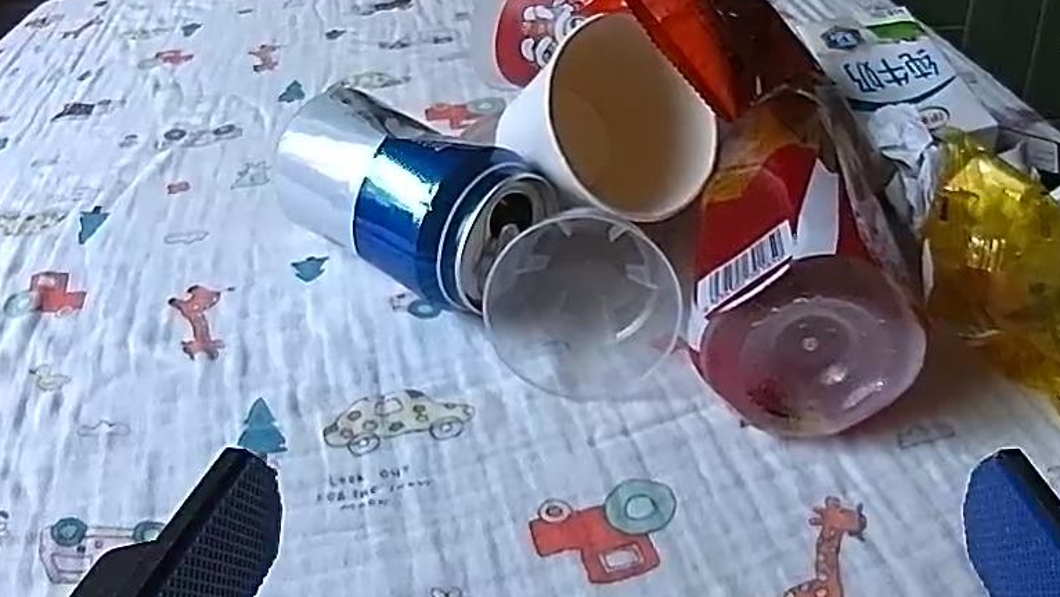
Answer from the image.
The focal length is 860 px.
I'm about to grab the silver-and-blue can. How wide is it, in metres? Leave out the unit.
0.053
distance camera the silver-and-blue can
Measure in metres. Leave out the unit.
0.292
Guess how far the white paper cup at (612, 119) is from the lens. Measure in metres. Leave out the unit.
0.308
